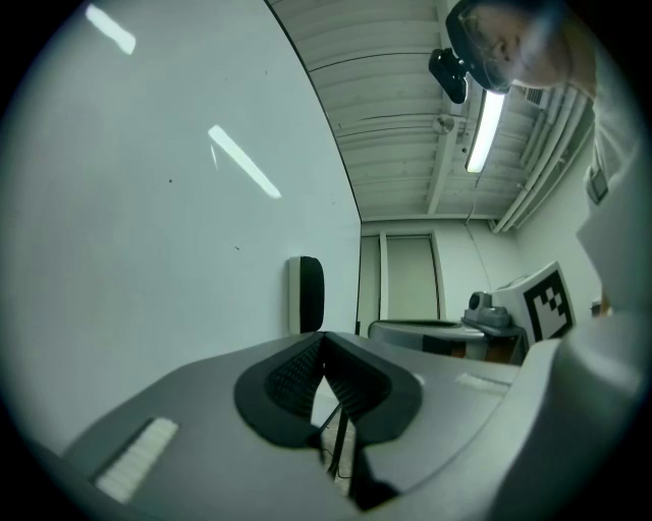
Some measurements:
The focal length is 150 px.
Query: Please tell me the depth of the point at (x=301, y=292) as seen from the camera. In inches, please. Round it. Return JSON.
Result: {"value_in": 8}
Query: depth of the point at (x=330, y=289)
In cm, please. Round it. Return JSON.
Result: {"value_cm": 37}
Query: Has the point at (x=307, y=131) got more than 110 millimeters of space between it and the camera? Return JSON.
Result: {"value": true}
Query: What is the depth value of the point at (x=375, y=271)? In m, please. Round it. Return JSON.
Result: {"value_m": 1.98}
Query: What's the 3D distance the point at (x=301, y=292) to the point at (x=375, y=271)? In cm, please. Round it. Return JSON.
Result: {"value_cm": 191}
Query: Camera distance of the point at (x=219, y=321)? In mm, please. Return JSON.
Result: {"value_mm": 112}
